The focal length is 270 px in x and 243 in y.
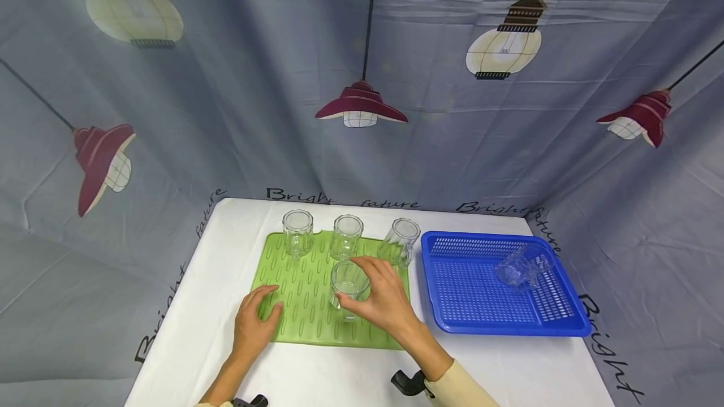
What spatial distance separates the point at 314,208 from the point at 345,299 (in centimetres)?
41.7

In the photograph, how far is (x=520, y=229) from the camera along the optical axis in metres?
0.903

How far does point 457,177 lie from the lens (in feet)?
2.399

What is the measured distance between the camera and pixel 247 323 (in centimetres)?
53.6

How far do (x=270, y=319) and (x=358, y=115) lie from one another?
519mm

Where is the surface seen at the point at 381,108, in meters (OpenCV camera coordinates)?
(0.057, -0.221, 0.560)

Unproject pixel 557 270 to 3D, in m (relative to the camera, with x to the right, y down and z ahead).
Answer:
(0.501, 0.184, 0.659)

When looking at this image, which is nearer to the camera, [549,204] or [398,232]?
[398,232]

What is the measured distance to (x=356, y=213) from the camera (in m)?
0.896

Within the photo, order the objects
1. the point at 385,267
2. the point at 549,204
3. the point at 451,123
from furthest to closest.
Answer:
the point at 549,204, the point at 451,123, the point at 385,267

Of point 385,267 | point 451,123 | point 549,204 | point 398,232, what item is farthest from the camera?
point 549,204

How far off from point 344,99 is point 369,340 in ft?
1.936

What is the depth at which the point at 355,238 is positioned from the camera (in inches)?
27.75

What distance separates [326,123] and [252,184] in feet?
1.131

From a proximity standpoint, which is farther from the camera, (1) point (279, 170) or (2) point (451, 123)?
(1) point (279, 170)

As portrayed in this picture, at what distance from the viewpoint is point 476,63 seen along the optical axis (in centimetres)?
47.7

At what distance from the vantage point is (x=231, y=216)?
797 mm

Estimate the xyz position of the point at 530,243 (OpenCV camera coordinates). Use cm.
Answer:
(46.4, 11.6, 70.3)

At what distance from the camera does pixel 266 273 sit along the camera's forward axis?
0.703 m

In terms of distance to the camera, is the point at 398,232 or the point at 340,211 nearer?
the point at 398,232

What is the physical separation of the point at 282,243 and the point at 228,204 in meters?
0.234

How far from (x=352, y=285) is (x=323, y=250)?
5.97 inches

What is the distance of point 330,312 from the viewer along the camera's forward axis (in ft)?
2.141
